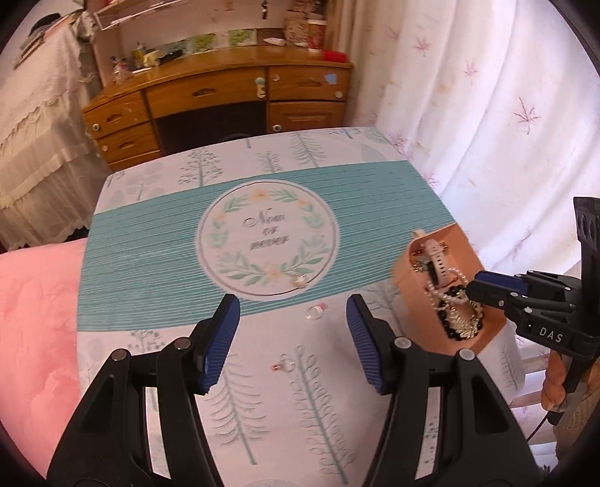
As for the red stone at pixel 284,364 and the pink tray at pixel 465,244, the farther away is the pink tray.
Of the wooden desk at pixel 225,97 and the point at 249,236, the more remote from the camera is the wooden desk at pixel 225,97.
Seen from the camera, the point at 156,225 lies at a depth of 322 millimeters.
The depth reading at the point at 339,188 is 382 millimeters.
